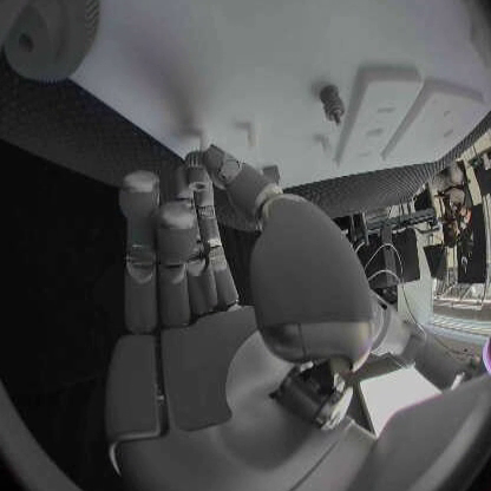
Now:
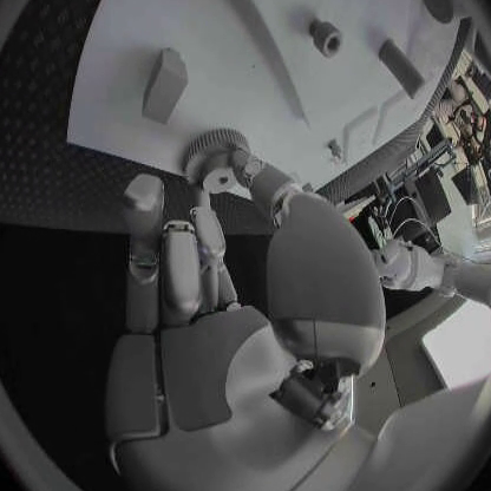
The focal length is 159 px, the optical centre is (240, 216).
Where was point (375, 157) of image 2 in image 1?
[372, 183]
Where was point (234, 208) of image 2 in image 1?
[147, 155]
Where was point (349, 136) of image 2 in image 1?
[365, 94]
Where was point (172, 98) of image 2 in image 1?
moved
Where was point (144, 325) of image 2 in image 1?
on the gripper
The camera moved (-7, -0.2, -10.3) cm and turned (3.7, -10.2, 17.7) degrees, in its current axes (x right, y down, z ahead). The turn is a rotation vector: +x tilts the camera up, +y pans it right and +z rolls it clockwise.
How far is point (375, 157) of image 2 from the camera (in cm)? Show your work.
Match in image 1: (372, 183)
Lens distortion: too large to triangulate
Depth by eye ≈ 31.4 cm
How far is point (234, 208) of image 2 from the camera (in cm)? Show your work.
Match in image 1: (147, 155)
Lens distortion: too large to triangulate
Depth by eye ≈ 26.7 cm
